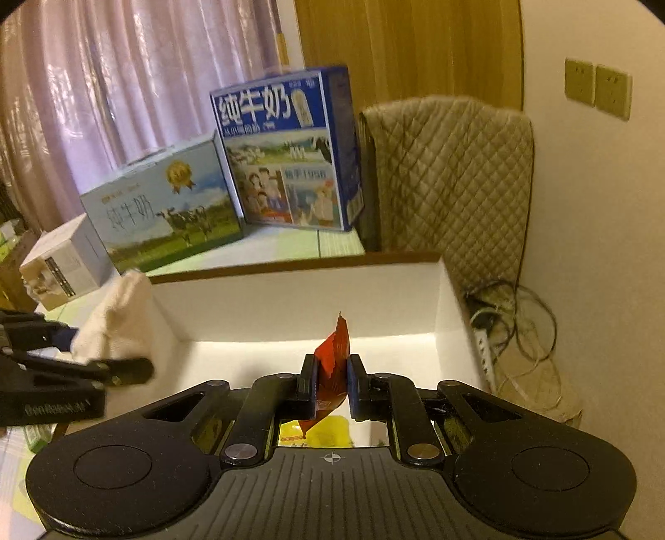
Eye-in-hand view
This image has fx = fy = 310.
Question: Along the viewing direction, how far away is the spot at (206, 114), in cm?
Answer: About 119.9 cm.

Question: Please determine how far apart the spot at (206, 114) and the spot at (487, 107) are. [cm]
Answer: About 120.9 cm.

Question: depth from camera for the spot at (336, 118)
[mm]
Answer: About 415 mm.

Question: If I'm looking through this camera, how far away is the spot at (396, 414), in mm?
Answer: About 72 mm.

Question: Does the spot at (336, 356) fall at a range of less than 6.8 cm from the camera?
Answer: No.

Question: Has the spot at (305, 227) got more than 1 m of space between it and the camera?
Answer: No.

